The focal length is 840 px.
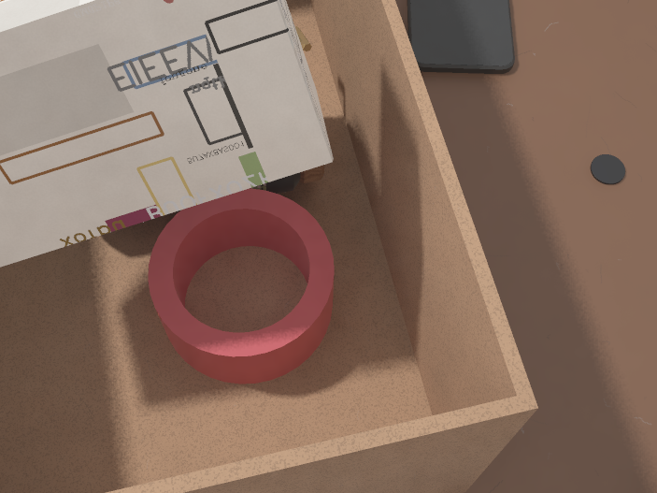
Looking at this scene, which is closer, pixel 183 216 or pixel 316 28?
pixel 183 216

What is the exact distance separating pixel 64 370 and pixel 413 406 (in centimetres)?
20.3

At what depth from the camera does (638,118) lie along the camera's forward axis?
58.1 cm

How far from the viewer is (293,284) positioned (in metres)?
0.517

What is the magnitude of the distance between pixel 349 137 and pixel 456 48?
10.6 cm

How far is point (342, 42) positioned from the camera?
20.67 inches

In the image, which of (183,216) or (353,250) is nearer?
(183,216)

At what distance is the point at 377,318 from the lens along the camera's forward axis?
0.508m

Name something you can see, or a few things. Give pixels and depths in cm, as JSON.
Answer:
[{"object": "coin", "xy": [607, 169], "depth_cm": 55.9}]

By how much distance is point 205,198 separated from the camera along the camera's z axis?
0.365 metres

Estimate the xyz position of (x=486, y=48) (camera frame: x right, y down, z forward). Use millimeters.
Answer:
(112, -140, 596)

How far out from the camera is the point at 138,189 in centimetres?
35.7

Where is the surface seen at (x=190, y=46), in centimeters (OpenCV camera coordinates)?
(-5.2, -7.5, 31.9)

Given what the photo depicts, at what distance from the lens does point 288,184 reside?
19.97 inches

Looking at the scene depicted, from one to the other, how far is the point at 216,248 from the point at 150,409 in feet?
0.341

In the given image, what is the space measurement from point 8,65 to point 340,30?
25.2 cm

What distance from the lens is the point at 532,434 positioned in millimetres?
481
